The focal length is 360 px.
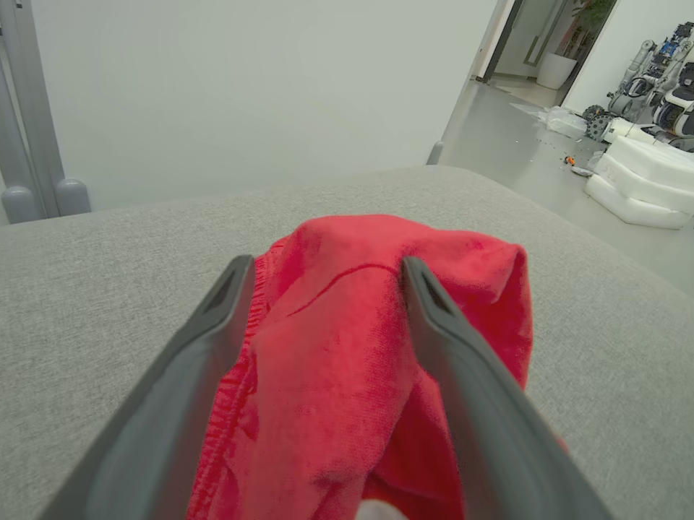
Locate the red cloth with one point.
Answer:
(332,347)

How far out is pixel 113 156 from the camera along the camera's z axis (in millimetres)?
518

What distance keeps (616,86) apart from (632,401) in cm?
410.8

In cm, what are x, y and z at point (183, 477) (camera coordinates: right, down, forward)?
(-2.9, 3.9, 6.1)

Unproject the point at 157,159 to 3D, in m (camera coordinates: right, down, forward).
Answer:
(-0.318, -0.171, 0.566)

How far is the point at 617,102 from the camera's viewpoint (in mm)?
3059

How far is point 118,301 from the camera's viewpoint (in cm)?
20.0

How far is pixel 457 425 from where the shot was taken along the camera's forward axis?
0.069 metres

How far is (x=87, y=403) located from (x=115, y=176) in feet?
1.660

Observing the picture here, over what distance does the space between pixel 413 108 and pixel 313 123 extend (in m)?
0.325

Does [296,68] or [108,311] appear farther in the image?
[296,68]

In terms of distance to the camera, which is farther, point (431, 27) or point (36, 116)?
point (431, 27)

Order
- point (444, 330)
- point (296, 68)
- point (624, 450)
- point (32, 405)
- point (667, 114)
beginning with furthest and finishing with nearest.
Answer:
point (667, 114), point (296, 68), point (624, 450), point (32, 405), point (444, 330)

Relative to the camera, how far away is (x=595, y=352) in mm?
282

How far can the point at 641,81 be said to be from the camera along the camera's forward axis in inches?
113.38

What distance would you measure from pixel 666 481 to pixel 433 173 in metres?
0.410

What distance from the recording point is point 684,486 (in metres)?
0.213

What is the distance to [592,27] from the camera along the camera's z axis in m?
3.538
